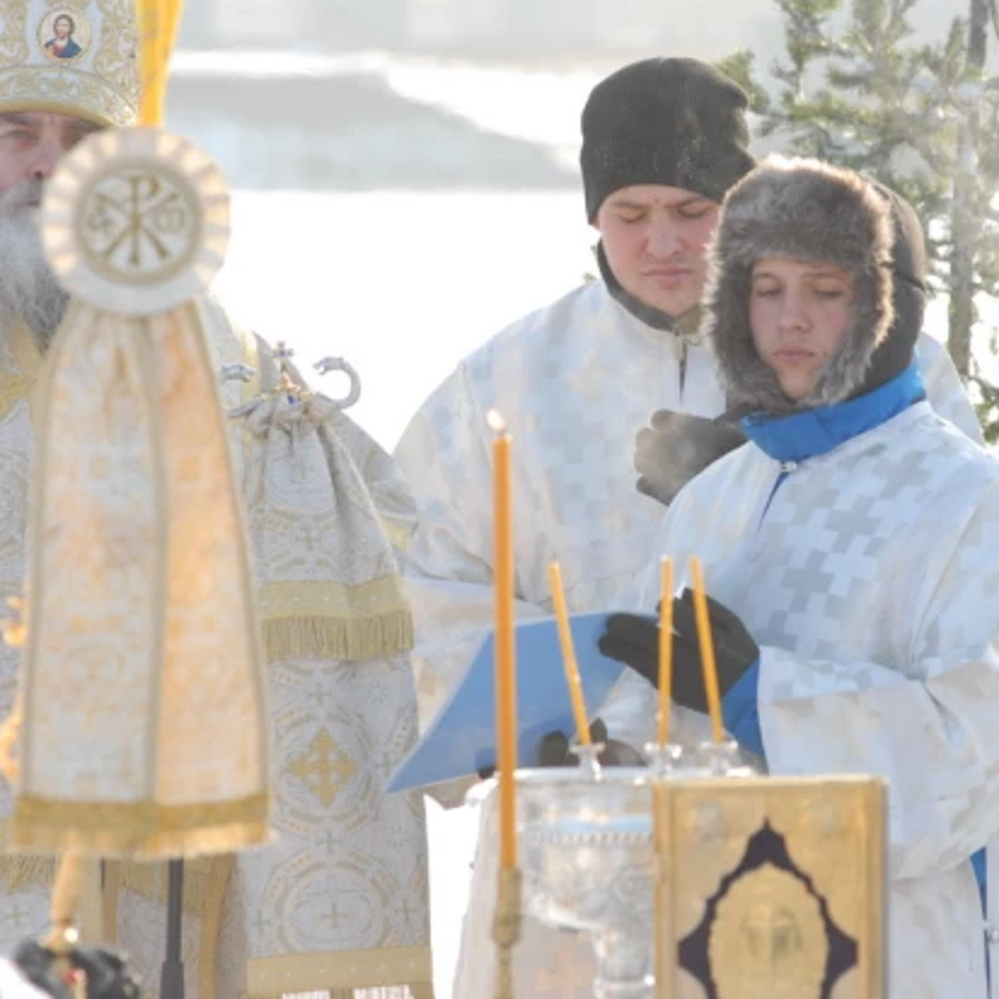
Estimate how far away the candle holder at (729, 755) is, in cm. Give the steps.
Endpoints: (702, 770), (754, 770)
Real size ≈ 5.1 cm
Size in the image = 754 - 702 = 52 px
Focal length ≈ 6770 px
Depth = focal length * real size / size in the image = 6770 * 5.1 / 52 = 664.0 cm
